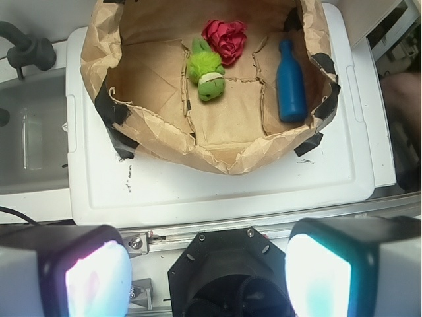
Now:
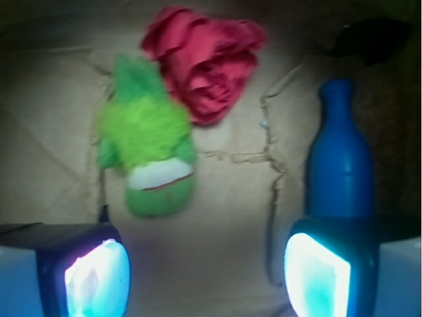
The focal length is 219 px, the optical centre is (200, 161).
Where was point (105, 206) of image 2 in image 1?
[188, 100]
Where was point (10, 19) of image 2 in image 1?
[146, 29]
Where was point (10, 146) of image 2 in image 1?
[148, 79]
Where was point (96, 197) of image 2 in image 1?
[184, 97]
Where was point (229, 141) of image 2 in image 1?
[239, 73]
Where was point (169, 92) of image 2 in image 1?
[213, 49]
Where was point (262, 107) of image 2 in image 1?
[253, 57]
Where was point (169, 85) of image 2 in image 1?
[212, 47]
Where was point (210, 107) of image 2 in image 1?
[228, 54]
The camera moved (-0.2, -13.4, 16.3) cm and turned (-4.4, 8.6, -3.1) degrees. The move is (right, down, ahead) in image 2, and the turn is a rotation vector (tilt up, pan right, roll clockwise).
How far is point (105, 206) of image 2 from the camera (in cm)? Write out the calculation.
Same point in image 1: (188, 100)
Lens distortion: small
Corrected for the turn = (188, 100) rotated by (4.4, -8.6, 3.1) degrees = (158, 79)
Parallax in y = 79 − 206 = -127 px
Pixels from centre = 79 − 161 = -82 px
Depth = (focal length × move down − pixels from centre × move ahead) / parallax = (219 × (-13.4) − (-82) × 16.3) / (-127) = (-2934.6 − (-1336.6)) / (-127) = -1598 / (-127) = 12.6 cm
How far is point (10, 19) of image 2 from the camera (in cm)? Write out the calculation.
Same point in image 1: (146, 29)
Lens distortion: too large to triangulate
Estimated depth ≈ 10.4 cm
